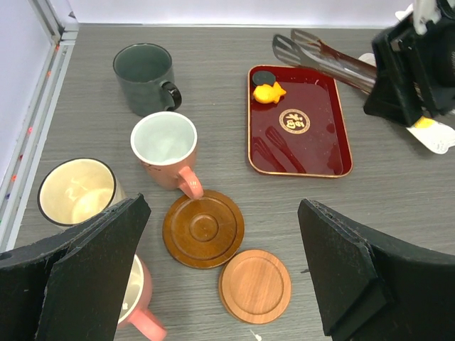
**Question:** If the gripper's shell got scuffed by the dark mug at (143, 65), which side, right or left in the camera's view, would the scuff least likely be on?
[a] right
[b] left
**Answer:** a

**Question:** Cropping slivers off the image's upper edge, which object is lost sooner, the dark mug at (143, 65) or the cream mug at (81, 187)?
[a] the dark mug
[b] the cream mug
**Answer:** a

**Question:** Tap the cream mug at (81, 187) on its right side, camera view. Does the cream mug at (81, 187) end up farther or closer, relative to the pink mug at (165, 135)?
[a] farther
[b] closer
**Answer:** a

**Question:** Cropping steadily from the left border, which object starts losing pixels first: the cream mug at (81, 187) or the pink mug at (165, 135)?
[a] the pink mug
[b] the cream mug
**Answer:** b

